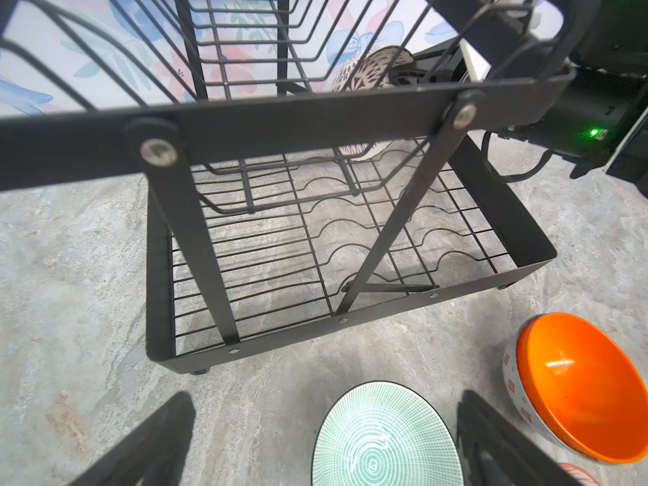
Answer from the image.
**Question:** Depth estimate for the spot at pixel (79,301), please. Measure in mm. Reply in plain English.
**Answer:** The camera is 278 mm from the spot at pixel (79,301).

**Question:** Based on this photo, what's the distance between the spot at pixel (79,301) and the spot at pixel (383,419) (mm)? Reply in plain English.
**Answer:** It's about 318 mm.

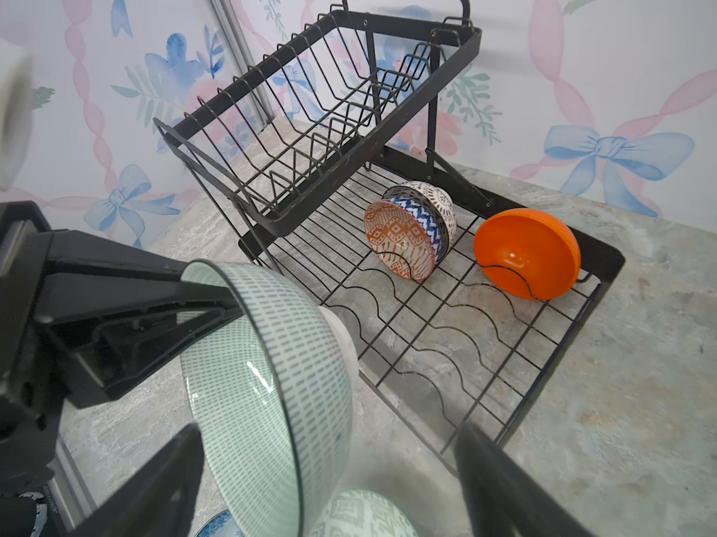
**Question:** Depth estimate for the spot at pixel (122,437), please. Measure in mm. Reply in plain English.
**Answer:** The camera is 398 mm from the spot at pixel (122,437).

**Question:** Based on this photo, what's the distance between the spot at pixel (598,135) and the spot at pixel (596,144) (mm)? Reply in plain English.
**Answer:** It's about 12 mm.

